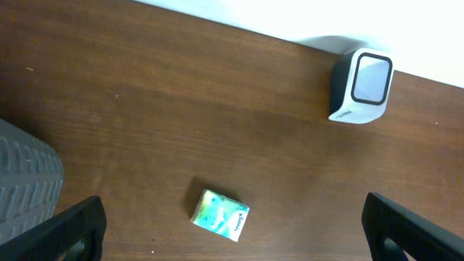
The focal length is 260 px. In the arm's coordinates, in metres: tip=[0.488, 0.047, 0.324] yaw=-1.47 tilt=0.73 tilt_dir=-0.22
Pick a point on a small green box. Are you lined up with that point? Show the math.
Small green box: pixel (220, 216)
Spot straight below the gripper: (177, 183)
Offset right in the picture ≈ 0.062 m
Offset up in the picture ≈ -0.045 m
Picture right, in the arm's axes = (cos(yaw), sin(yaw)) = (cos(-1.47), sin(-1.47)) = (0.101, -0.995)
Picture up, in the arm's axes = (-sin(yaw), cos(yaw)) = (0.995, 0.101)
Move = offset right * picture right + offset up * picture up = 0.062 * (0.101, -0.995) + (-0.045) * (0.995, 0.101) = (-0.039, -0.066) m
Goal = tip + move = (0.488, 0.047) + (-0.039, -0.066) = (0.449, -0.019) m
Length of the move = sqrt((-0.039)^2 + (-0.066)^2) = 0.077 m
Lined up (within 0.02 m)? 0.077 >= 0.02, so no
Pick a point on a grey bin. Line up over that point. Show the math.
Grey bin: pixel (19, 163)
Spot straight below the gripper: (177, 183)
Offset right in the picture ≈ -0.145 m
Offset up in the picture ≈ 0.021 m
Picture right, in the arm's axes = (cos(yaw), sin(yaw)) = (cos(-1.47), sin(-1.47)) = (0.101, -0.995)
Picture up, in the arm's axes = (-sin(yaw), cos(yaw)) = (0.995, 0.101)
Move = offset right * picture right + offset up * picture up = -0.145 * (0.101, -0.995) + 0.021 * (0.995, 0.101) = (0.006, 0.146) m
Goal = tip + move = (0.488, 0.047) + (0.006, 0.146) = (0.494, 0.193) m
Length of the move = sqrt(0.006^2 + 0.146^2) = 0.146 m
Already lined up (within 0.02 m)? 0.146 >= 0.02, so no
